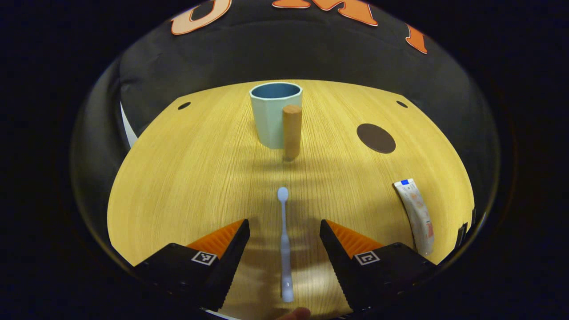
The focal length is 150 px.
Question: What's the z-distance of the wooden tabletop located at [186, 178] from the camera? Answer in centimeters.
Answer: The depth is 20.3 cm.

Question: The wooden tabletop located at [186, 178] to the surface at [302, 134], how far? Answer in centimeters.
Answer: Around 22.4 cm, point to point.

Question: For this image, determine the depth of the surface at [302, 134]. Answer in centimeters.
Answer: About 25.2 cm.

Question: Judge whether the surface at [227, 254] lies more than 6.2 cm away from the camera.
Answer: yes

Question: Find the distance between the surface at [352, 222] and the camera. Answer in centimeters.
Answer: That's 15.2 cm.

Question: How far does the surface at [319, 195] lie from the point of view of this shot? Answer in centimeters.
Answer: It's 18.0 cm away.

